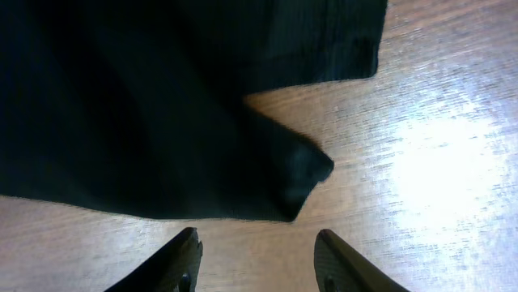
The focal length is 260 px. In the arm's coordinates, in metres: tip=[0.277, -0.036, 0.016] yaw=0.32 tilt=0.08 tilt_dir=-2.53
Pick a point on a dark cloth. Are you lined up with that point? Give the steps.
Dark cloth: pixel (135, 138)
Going straight down, the gripper lands at: (259, 210)
Error right in the image ≈ -0.049 m
Error up in the image ≈ 0.030 m
Image right, in the arm's axes = (cos(yaw), sin(yaw)) = (cos(0.32), sin(0.32)) = (0.949, 0.315)
Image up, in the arm's axes = (-sin(yaw), cos(yaw)) = (-0.315, 0.949)
Move = error right × image right + error up × image up = -0.049 × (0.949, 0.315) + 0.030 × (-0.315, 0.949) = (-0.056, 0.013) m
New position = tip + move = (0.277, -0.036) + (-0.056, 0.013) = (0.221, -0.023) m
Length of the move = √((-0.056)² + 0.013²) = 0.057 m
Lined up (within 0.02 m)? 0.057 ≥ 0.02, so no
